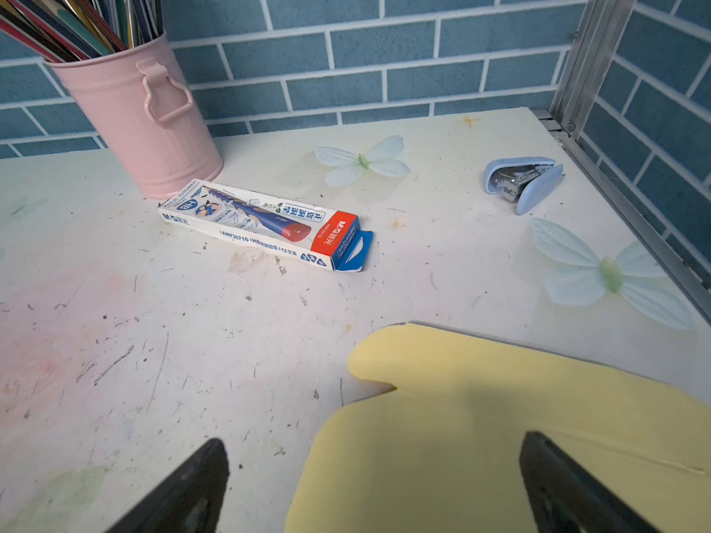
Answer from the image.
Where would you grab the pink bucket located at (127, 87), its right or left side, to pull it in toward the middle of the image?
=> right
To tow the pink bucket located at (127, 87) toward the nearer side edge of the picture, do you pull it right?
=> no
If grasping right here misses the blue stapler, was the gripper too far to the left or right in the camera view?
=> left
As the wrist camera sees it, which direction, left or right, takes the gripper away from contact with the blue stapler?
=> left
